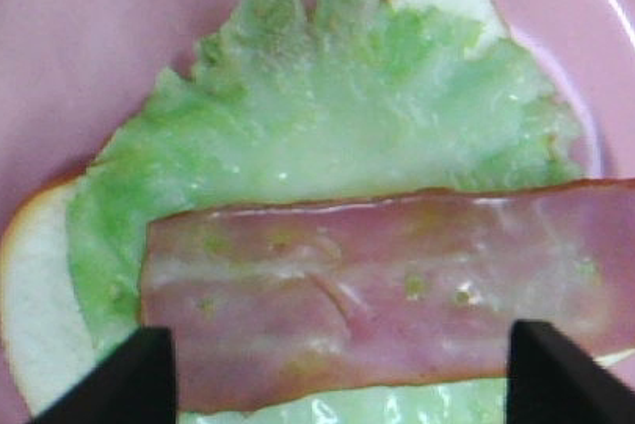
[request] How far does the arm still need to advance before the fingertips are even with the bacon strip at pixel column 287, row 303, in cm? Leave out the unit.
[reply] 4.6
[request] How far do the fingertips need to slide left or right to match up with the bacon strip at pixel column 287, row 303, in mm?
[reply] left: 10
